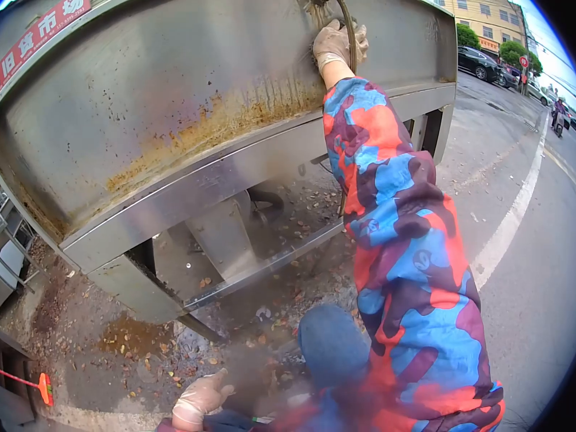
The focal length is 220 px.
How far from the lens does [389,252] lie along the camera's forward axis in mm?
173

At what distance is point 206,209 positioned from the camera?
0.380 meters

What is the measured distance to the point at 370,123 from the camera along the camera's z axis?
0.218 metres

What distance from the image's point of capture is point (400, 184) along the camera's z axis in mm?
189

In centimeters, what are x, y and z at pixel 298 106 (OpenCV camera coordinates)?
(2.5, -21.4, 39.4)

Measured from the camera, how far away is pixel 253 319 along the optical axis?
3.002ft

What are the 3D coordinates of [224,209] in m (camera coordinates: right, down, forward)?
(-0.121, -0.013, 0.406)

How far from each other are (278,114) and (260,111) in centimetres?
3.7

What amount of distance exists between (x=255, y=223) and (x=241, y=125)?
30.8 centimetres

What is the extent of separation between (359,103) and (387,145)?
0.077 metres

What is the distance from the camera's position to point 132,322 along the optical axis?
2.999 feet

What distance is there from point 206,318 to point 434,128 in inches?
51.71

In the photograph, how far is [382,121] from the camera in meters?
0.213

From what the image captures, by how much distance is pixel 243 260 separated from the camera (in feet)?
1.912

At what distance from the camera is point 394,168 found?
0.625ft

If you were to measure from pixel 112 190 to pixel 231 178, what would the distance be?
22.1 centimetres

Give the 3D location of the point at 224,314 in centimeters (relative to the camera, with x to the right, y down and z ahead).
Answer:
(-29.3, 47.3, 94.8)

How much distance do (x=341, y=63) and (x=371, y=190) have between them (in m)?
0.242
